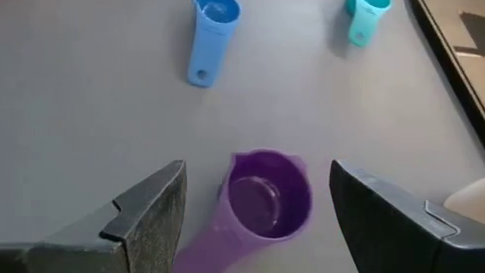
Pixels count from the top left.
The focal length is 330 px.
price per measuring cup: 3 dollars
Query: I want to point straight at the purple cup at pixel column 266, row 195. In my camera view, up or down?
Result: Down
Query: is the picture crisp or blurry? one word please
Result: blurry
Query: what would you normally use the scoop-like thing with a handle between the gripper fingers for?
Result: it's normally used for measuring or scooping ingredients.
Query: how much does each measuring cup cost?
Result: 3 dollars
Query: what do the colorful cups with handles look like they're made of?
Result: they seem to be made of plastic.
